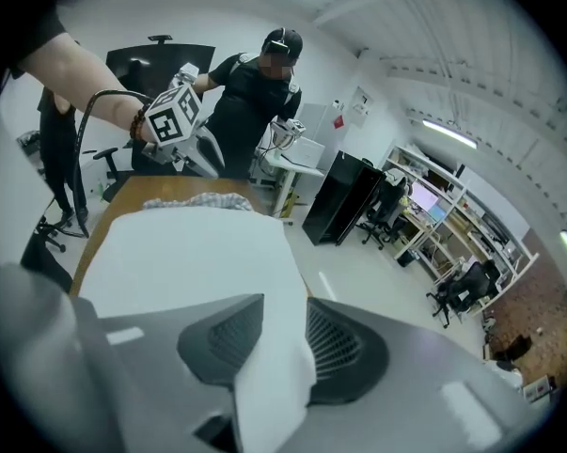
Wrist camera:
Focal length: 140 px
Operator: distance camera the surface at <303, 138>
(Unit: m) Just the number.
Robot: 1.13
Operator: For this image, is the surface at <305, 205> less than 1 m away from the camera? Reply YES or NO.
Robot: NO
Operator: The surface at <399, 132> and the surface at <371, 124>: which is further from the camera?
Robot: surface at <399, 132>
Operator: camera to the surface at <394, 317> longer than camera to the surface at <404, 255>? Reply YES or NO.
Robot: NO
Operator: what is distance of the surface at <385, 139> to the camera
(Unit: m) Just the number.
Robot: 2.37
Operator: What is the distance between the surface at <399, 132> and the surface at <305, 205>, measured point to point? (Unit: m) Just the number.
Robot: 2.94
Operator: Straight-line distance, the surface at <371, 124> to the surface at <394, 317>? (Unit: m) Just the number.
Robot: 3.01
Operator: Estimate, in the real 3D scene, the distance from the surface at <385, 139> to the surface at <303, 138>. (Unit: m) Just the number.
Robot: 2.64
